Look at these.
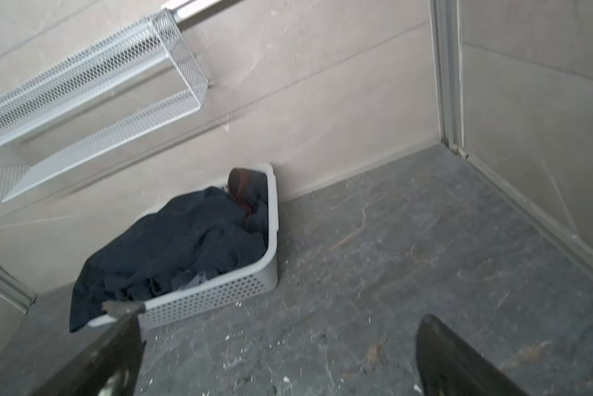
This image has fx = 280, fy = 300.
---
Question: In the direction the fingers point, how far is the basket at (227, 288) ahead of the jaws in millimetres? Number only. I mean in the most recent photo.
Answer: 253

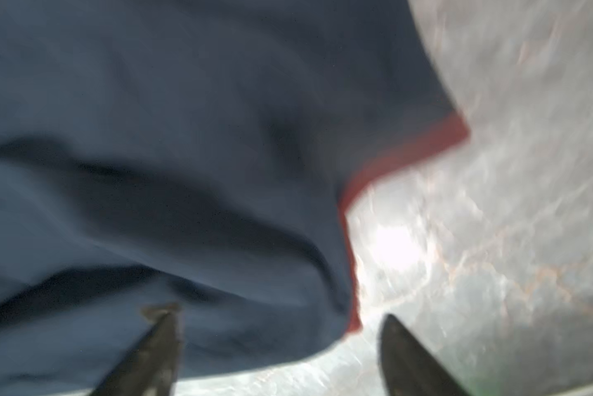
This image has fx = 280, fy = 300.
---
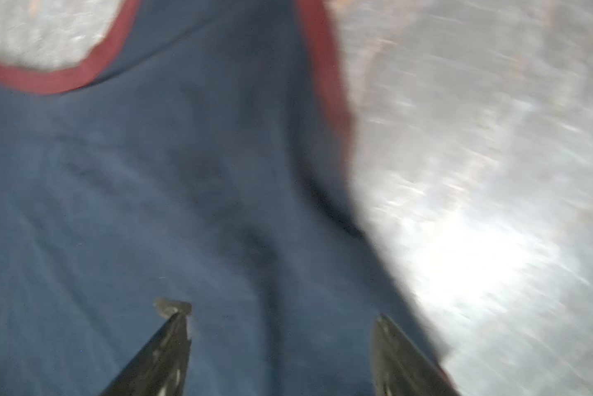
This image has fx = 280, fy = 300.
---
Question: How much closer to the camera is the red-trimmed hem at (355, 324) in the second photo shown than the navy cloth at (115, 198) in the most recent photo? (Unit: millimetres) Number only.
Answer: 37

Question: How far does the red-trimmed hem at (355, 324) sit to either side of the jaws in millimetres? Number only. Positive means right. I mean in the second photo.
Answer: +55

